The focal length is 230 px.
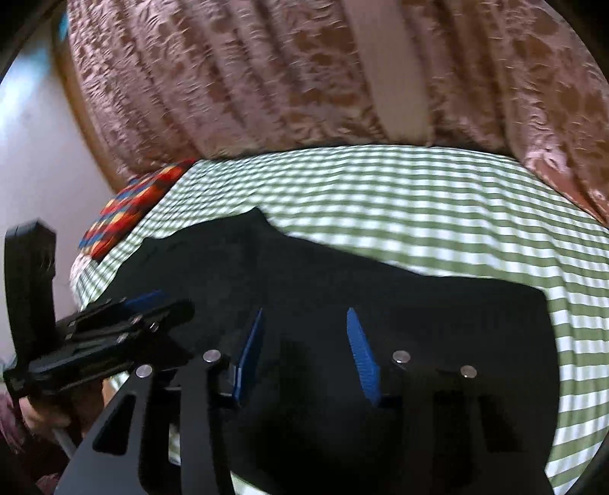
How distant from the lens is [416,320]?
148 mm

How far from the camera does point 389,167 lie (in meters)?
0.35

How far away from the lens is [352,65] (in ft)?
1.02

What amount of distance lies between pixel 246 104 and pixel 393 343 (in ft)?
1.80

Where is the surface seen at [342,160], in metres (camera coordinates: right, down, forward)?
(0.071, -0.174, 0.405)

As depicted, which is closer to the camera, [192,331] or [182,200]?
[192,331]

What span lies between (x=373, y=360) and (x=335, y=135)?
49.0cm

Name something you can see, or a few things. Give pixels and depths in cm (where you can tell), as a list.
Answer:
- pale wall (34, 152)
- sheet (418, 198): 28.4 cm
- pants (341, 277)

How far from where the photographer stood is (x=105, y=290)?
325 millimetres

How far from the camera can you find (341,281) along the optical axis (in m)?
0.19

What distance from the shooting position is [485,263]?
0.609ft

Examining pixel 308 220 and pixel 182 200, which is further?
pixel 182 200

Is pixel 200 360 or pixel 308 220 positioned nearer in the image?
pixel 200 360

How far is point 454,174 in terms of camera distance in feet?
0.97

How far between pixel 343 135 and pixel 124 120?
2.516 ft

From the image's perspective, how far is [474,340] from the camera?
0.12m

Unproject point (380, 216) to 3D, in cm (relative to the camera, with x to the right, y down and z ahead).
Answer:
(9.3, -4.6, 27.4)

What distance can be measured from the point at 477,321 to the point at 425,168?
0.28 metres
